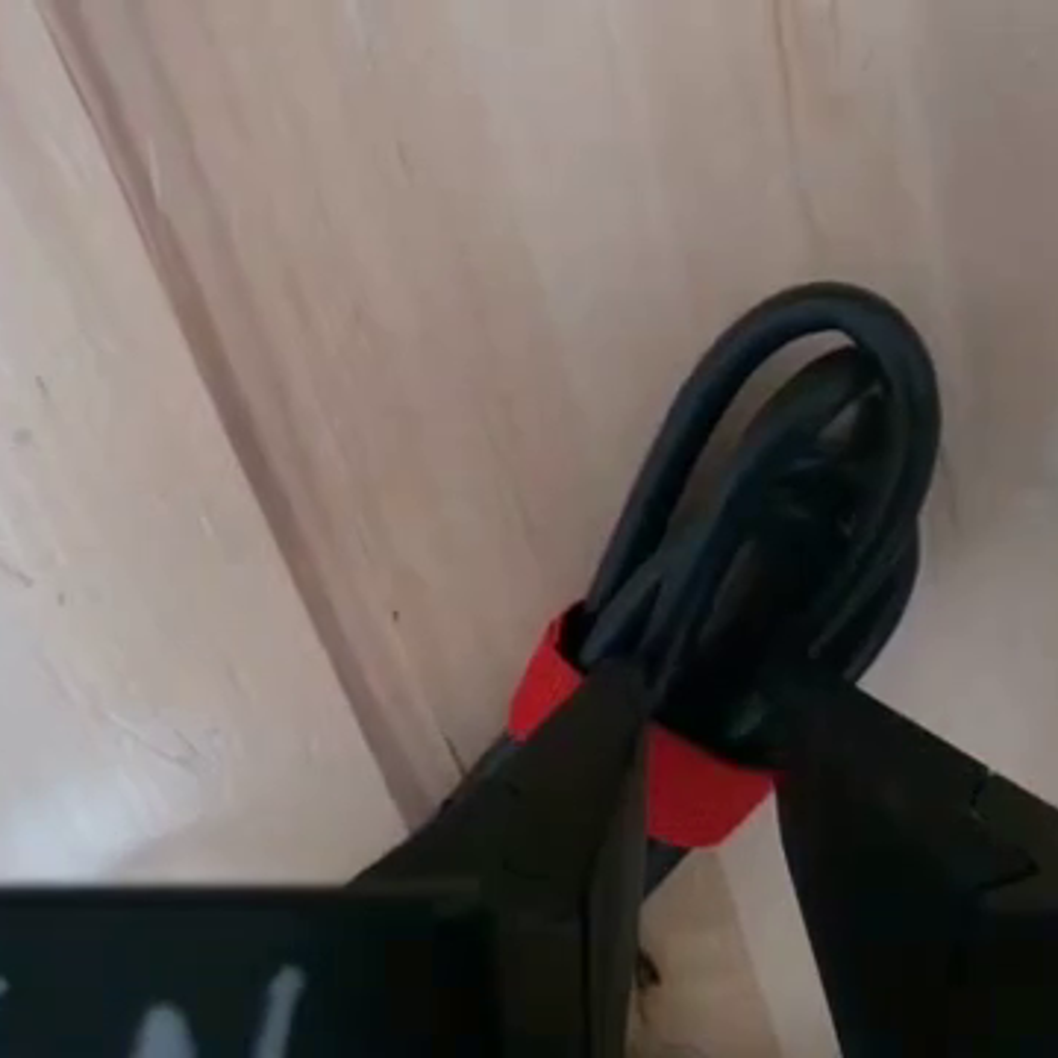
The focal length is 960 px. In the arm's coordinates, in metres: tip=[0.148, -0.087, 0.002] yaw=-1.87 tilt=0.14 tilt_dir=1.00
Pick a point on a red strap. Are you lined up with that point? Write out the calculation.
Red strap: pixel (709, 792)
Going straight down, the gripper lands at: (720, 669)
Gap right in the picture ≈ -0.001 m
Gap up in the picture ≈ -0.015 m
Picture right, in the arm's axes = (cos(yaw), sin(yaw)) = (cos(-1.87), sin(-1.87)) = (-0.295, -0.956)
Picture up, in the arm's axes = (-sin(yaw), cos(yaw)) = (0.956, -0.295)
Move = gap right · picture right + gap up · picture up = -0.001 · (-0.295, -0.956) + (-0.015) · (0.956, -0.295) = (-0.014, 0.005) m
Goal = tip + move = (0.148, -0.087) + (-0.014, 0.005) = (0.134, -0.082) m
Distance to move = √((-0.014)² + 0.005²) = 0.015 m
Lined up (within 0.02 m)? 0.015 < 0.02, so yes
